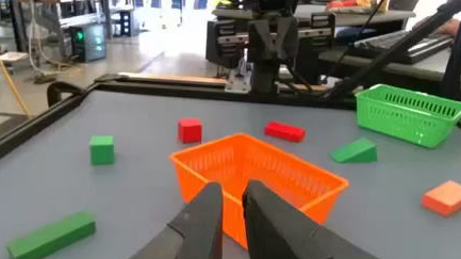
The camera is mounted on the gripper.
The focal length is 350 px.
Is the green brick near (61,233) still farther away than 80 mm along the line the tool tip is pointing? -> yes
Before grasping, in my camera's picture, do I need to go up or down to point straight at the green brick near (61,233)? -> down
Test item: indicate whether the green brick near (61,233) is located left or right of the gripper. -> left
